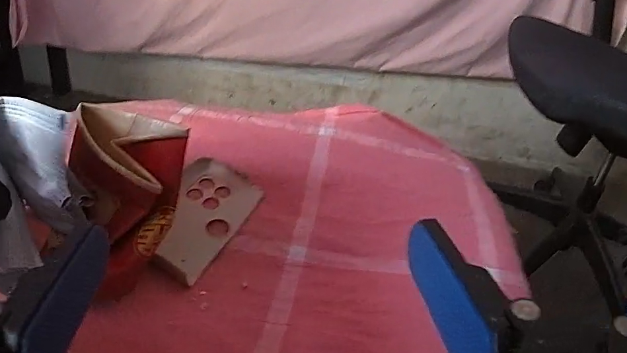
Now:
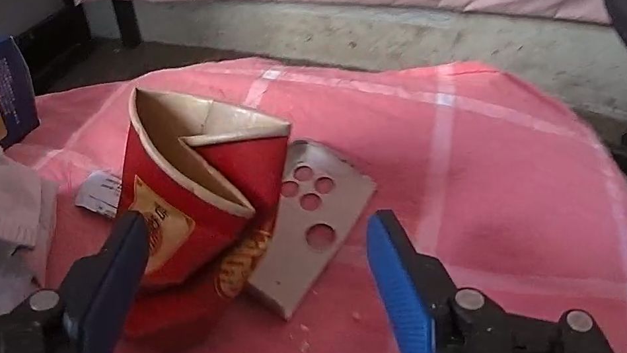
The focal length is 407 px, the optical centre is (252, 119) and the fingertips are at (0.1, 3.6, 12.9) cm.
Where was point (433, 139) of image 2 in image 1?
[312, 159]
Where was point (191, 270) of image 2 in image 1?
[116, 236]
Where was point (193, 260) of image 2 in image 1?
[118, 228]
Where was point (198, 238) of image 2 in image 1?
[122, 213]
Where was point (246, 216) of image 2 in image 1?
[156, 192]
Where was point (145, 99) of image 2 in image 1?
[87, 111]
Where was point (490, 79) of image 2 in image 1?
[369, 117]
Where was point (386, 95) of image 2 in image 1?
[276, 127]
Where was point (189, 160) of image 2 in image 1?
[118, 154]
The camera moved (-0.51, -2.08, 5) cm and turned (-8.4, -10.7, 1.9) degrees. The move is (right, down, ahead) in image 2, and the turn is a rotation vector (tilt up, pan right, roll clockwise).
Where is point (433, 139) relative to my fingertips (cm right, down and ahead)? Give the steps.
Match in image 1: (312, 159)
Lens distortion: noticeable, but triangulation still works here
Without the rotation = (312, 159) rotated by (8.4, 10.7, -1.9) degrees = (393, 96)
Parallax in y = 96 - 139 = -43 px
Pixels from centre = 96 - 119 = -23 px
Depth = (focal length * move down - pixels from centre * move ahead) / parallax = (407 * (-2.08) - (-23) * 5) / (-43) = (-846.56 - (-115)) / (-43) = -731.56 / (-43) = 17.0 cm
Right of the camera: about 8.1 cm
Down from the camera: about 0.9 cm
From the fingertips = (right, down, depth) - fingertips = (8.1, 0.9, 17.0) - (0.1, 3.6, 12.9) = (8.0, -2.7, 4.1) cm
Between the fingers? no
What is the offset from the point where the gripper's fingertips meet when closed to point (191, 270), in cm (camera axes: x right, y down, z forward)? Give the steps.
Match in image 1: (116, 236)
Lens distortion: noticeable, but triangulation still works here
Without the rotation = (116, 236) rotated by (8.4, 10.7, -1.9) degrees = (202, 173)
Parallax in y = 173 - 270 = -97 px
Pixels from centre = 173 - 119 = 54 px
Depth = (focal length * move down - pixels from centre * move ahead) / parallax = (407 * (-2.08) - 54 * 5) / (-97) = (-846.56 - 270) / (-97) = -1116.56 / (-97) = 11.5 cm
Right of the camera: about -1.8 cm
Down from the camera: about 4.5 cm
From the fingertips = (right, down, depth) - fingertips = (-1.8, 4.5, 11.5) - (0.1, 3.6, 12.9) = (-1.9, 0.9, -1.4) cm
Between the fingers? yes
